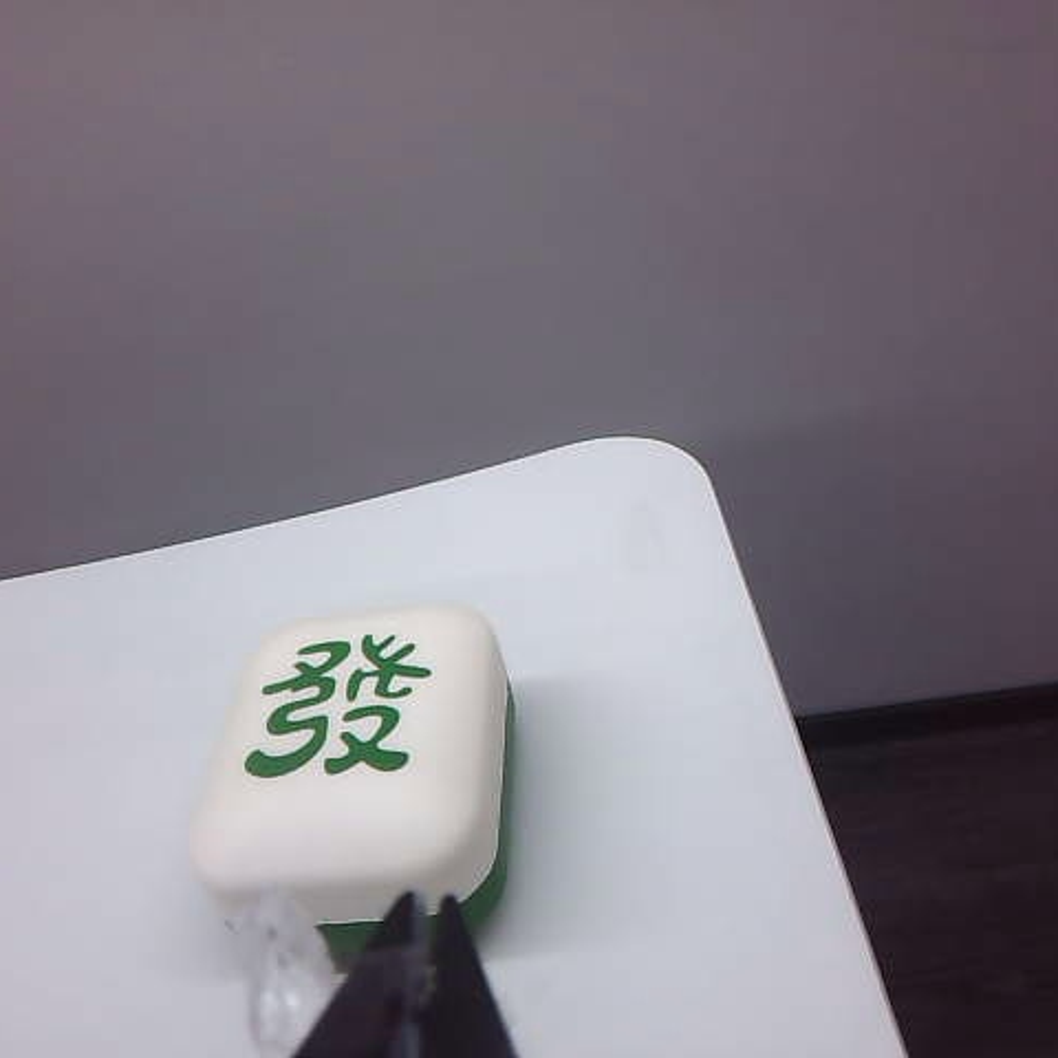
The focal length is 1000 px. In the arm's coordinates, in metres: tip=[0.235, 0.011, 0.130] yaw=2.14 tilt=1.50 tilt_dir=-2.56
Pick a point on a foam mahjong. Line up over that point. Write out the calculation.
Foam mahjong: at (353, 761)
Going straight down, the gripper lands: below the image
Offset right in the image ~ -0.065 m
Offset up in the image ~ 0.133 m
Image right, in the arm's axes = (cos(yaw), sin(yaw)) = (cos(2.14), sin(2.14)) = (-0.539, 0.842)
Image up, in the arm's axes = (-sin(yaw), cos(yaw)) = (-0.842, -0.539)
Move = offset right * image right + offset up * image up = -0.065 * (-0.539, 0.842) + 0.133 * (-0.842, -0.539) = (-0.077, -0.126) m
Target = tip + move = (0.235, 0.011) + (-0.077, -0.126) = (0.158, -0.115) m
Length of the move = sqrt((-0.077)**2 + (-0.126)**2) = 0.148 m
Already lined up (within 0.02 m)? 0.148 >= 0.02, so no
